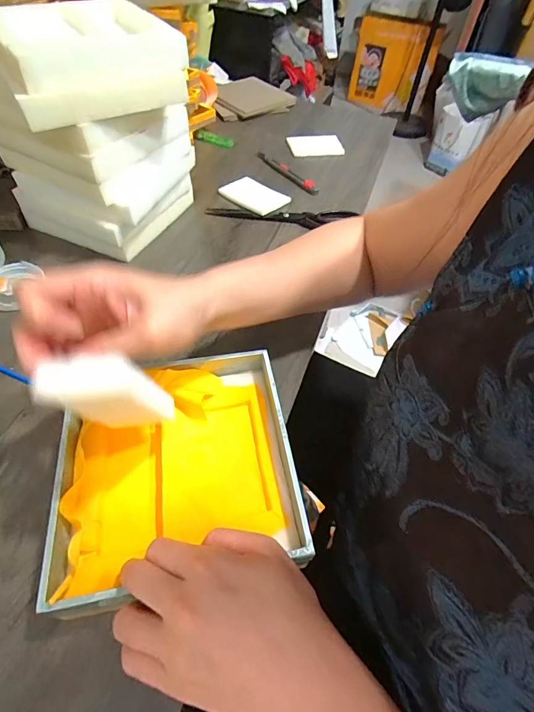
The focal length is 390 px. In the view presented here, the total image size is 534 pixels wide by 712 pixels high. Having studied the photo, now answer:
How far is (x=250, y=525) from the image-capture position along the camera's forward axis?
307 mm

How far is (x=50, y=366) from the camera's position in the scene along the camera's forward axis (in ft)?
0.73

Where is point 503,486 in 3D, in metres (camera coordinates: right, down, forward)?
(0.117, 0.064, 0.194)

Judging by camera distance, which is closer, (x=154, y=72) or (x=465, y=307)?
(x=465, y=307)

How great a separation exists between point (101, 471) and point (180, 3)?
66.8 centimetres

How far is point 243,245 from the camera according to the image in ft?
1.91

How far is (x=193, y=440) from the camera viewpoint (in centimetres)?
35.3

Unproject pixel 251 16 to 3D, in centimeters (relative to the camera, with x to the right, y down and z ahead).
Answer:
(-4.8, -107.8, 120.3)

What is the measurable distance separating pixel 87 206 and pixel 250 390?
314 millimetres

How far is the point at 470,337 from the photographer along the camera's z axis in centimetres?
22.0

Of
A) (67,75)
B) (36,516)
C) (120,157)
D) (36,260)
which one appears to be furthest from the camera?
(36,260)

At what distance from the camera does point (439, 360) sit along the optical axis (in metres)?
0.24

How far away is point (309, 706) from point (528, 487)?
0.16 m

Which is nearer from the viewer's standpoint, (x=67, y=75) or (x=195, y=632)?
(x=195, y=632)

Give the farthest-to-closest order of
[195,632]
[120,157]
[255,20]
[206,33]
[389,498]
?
[255,20], [206,33], [120,157], [389,498], [195,632]

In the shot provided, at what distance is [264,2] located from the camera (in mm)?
1137

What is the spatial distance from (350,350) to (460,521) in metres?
1.18

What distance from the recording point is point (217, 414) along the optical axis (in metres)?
0.37

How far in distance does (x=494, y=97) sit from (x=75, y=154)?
113.9 cm

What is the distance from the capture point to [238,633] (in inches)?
8.31

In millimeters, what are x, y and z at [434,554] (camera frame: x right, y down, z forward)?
(96, 113, 225)

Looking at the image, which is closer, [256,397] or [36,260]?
[256,397]

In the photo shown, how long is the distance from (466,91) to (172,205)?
3.154 ft
